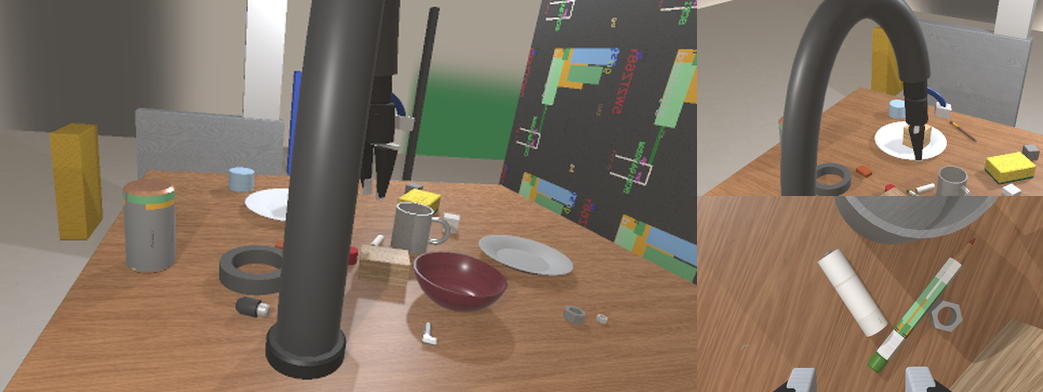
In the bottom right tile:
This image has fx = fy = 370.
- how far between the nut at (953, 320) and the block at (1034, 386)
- 2.1 inches.
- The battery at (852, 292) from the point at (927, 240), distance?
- 2.1 inches.
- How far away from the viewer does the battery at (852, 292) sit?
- 7.8 inches.
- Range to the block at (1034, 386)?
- 7.4 inches.
